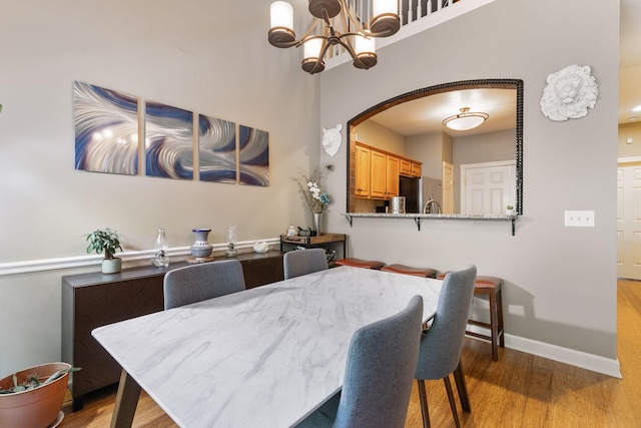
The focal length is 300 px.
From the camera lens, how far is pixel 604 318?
219 centimetres

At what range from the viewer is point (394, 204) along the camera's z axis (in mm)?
3680

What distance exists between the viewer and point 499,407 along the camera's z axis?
1.78m

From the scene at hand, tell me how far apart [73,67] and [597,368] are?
432 cm

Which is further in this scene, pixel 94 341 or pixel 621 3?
pixel 621 3

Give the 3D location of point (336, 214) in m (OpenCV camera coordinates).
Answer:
(0.20, 0.00, 3.81)

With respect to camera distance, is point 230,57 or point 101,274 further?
point 230,57

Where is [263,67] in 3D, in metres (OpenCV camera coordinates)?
(-0.62, -1.60, 3.24)

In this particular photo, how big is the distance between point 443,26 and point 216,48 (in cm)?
222

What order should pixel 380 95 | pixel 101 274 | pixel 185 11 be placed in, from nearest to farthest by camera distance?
1. pixel 101 274
2. pixel 185 11
3. pixel 380 95

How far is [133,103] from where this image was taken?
229 cm

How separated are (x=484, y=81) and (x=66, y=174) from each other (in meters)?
3.41

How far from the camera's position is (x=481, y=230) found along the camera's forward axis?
274cm

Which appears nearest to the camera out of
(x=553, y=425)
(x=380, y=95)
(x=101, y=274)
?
(x=553, y=425)

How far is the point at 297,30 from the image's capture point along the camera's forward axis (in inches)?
145

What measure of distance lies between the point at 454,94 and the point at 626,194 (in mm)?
3727

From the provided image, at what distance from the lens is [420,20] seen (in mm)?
3061

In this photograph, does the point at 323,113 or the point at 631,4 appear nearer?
the point at 631,4

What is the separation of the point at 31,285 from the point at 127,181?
878 mm

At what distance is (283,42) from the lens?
1.75m

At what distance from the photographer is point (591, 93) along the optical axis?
7.19 feet

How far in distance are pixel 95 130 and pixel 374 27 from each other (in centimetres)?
202

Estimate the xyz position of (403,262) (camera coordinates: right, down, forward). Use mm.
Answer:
(909, 529, 3256)
